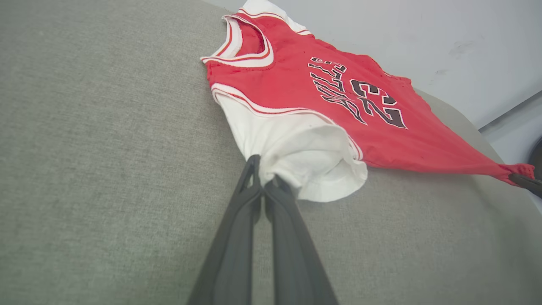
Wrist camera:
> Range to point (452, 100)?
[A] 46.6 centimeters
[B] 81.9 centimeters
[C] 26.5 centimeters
B
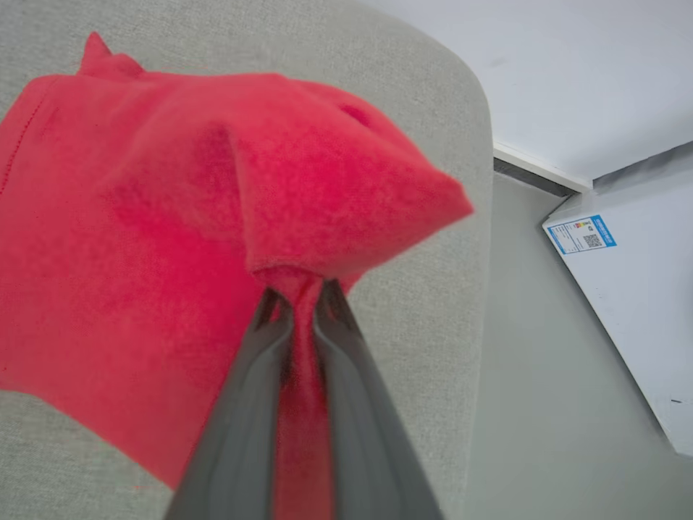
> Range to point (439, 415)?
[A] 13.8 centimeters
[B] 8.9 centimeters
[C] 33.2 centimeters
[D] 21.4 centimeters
D
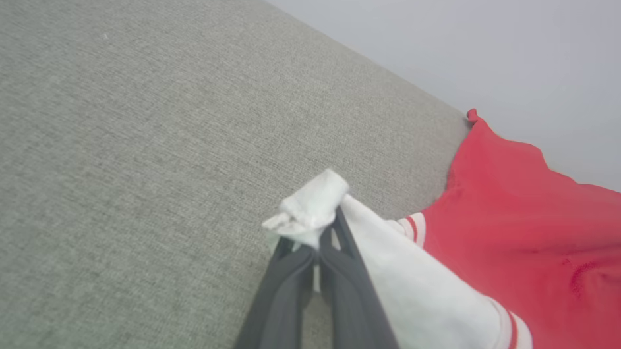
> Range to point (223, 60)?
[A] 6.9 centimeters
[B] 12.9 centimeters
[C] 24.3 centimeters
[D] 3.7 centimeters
C
